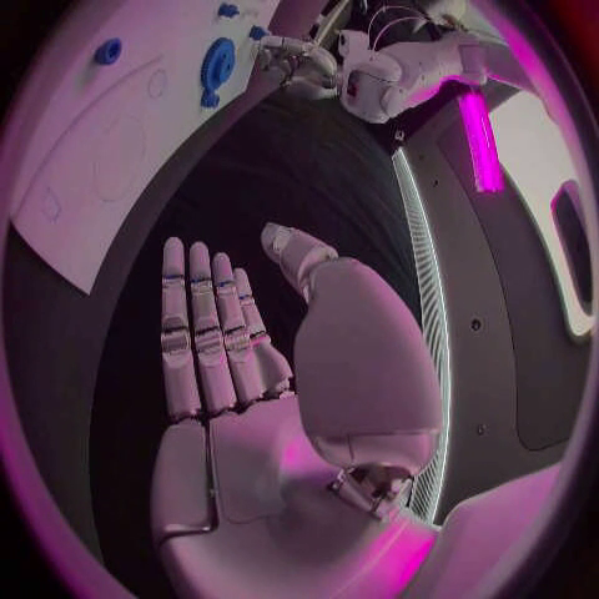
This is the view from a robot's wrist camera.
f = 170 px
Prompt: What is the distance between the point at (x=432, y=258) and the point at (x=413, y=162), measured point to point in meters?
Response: 1.3 metres.

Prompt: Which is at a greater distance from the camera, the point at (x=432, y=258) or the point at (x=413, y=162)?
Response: The point at (x=413, y=162).

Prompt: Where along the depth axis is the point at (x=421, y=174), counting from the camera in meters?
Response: 1.7 metres.

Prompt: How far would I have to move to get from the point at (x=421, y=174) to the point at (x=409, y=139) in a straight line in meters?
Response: 0.7 metres.

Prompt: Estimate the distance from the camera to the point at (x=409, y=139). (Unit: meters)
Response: 1.8 metres.

